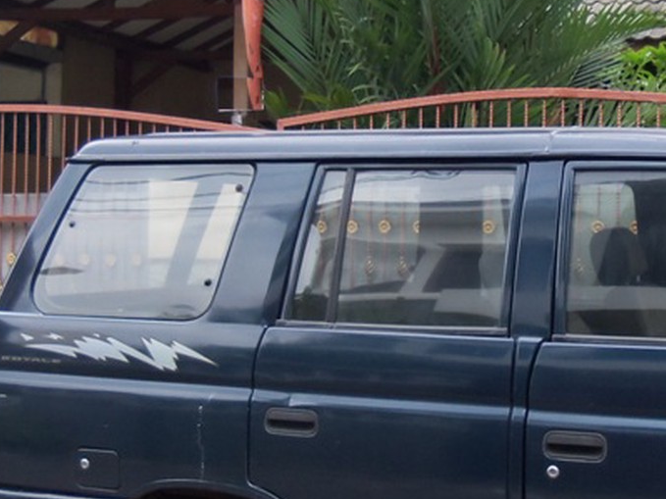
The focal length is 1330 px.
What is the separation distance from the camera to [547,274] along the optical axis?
410 centimetres

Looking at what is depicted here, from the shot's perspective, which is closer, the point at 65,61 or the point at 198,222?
the point at 198,222

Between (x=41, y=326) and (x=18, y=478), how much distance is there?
0.54m

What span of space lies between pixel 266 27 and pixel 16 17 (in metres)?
5.38

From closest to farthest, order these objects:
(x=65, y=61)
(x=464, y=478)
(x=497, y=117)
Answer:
(x=464, y=478) < (x=497, y=117) < (x=65, y=61)

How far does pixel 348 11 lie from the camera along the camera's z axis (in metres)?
7.73

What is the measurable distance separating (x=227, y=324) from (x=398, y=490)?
0.82m

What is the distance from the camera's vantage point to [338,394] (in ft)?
14.1

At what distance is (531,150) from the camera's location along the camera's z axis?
423cm

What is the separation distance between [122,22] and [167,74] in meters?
3.44

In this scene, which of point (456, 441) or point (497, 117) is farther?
point (497, 117)

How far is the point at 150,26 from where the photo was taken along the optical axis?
14542 millimetres

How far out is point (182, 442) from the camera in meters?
4.48

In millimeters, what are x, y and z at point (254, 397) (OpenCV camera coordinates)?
(-254, 484, 4395)

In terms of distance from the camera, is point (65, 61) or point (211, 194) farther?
point (65, 61)

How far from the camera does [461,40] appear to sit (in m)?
7.49

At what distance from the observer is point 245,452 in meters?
4.40

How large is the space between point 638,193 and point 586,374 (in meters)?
0.59

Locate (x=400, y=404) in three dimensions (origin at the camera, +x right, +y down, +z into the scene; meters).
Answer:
(0.21, 0.49, 4.20)

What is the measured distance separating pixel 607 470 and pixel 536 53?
4050 mm

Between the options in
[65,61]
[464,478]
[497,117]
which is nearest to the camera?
[464,478]

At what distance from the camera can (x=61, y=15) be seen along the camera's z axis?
12.3 metres

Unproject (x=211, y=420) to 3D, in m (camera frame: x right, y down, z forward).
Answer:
(-0.40, 0.56, 4.45)
